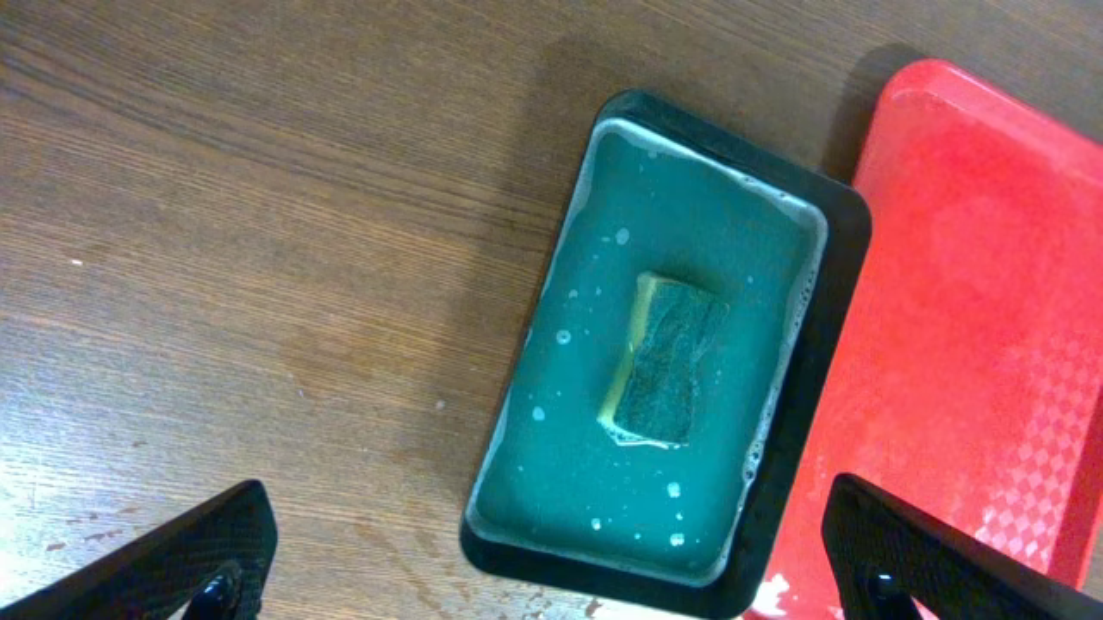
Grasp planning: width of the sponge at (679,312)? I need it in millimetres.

The physical width of the sponge at (679,312) comes out to 46mm.

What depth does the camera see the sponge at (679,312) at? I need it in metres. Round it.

The distance between the lens and the sponge at (679,312) is 0.33m.

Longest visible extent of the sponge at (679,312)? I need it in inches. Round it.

The object referred to as the sponge at (679,312) is roughly 4in long.

